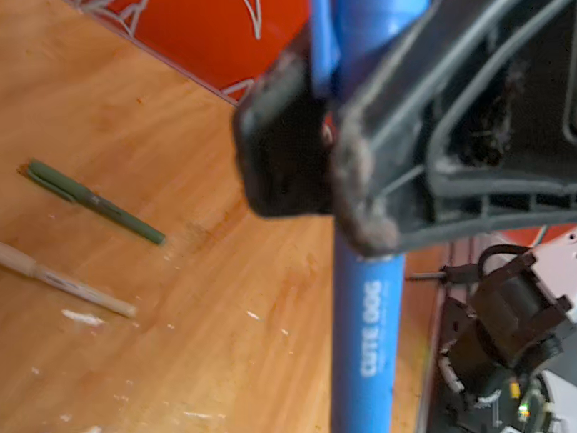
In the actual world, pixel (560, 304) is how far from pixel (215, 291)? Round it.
31 centimeters
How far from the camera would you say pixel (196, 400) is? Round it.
38 centimeters
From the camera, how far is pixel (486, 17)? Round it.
6 centimeters
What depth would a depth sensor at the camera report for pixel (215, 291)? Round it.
46 centimeters
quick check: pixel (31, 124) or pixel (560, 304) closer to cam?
pixel (560, 304)
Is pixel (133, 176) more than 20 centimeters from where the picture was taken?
yes
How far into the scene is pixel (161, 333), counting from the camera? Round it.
42 centimeters
